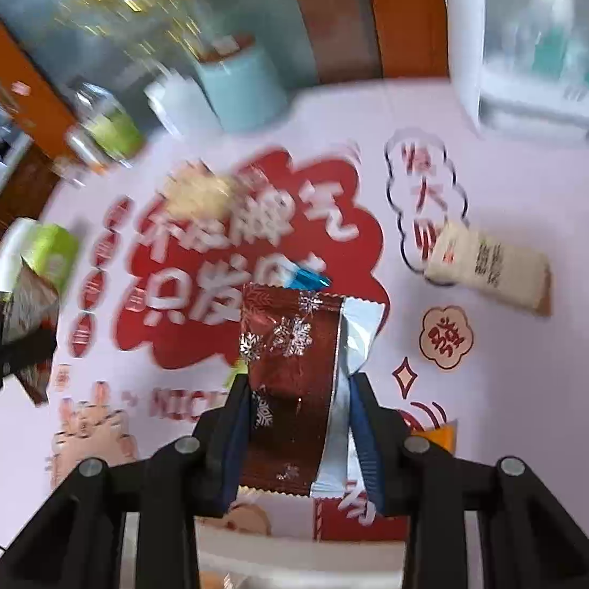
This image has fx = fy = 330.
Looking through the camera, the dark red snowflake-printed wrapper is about 111 millimeters away.
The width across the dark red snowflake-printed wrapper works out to 29 millimeters.
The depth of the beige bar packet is 270 millimeters.
